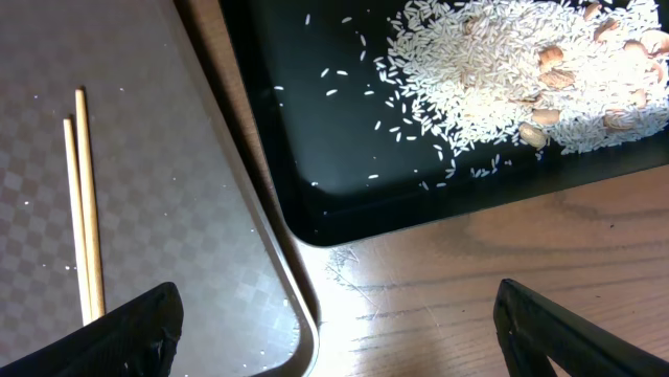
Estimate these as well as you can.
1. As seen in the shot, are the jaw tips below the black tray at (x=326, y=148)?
yes
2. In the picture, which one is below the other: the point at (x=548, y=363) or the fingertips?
the point at (x=548, y=363)
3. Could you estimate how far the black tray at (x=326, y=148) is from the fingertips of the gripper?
15.3 cm
